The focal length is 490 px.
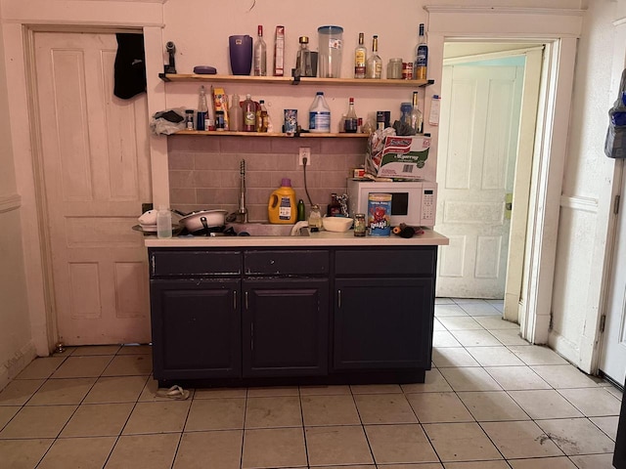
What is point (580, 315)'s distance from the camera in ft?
10.00

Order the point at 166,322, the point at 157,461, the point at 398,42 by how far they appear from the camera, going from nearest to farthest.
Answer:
1. the point at 157,461
2. the point at 166,322
3. the point at 398,42

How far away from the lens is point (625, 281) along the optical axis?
2699 mm

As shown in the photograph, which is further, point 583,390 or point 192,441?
point 583,390

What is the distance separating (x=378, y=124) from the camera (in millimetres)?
3027

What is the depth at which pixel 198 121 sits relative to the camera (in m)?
2.96

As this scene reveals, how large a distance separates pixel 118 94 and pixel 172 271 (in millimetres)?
1265

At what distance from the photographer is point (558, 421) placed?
2.44 m

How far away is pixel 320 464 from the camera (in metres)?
2.10

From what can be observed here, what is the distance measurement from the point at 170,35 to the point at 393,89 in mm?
1404

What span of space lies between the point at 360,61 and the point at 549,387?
2.21m

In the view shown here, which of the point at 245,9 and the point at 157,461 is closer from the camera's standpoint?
the point at 157,461

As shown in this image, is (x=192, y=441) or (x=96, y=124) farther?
(x=96, y=124)

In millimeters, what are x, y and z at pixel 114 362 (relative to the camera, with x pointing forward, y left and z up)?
(3057, 1246, -803)

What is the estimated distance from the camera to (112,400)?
2.61 metres

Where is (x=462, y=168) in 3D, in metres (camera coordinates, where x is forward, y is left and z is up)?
(4.15, -1.27, 0.56)

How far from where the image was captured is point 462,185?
4172 millimetres

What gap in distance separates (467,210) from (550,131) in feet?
3.70

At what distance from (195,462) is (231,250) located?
39.8 inches

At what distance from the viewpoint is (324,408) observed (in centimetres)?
254

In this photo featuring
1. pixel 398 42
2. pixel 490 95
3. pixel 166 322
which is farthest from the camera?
pixel 490 95

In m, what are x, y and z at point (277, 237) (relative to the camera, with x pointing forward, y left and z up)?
(2.60, 0.19, -0.02)

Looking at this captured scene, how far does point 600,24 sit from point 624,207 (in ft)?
3.69
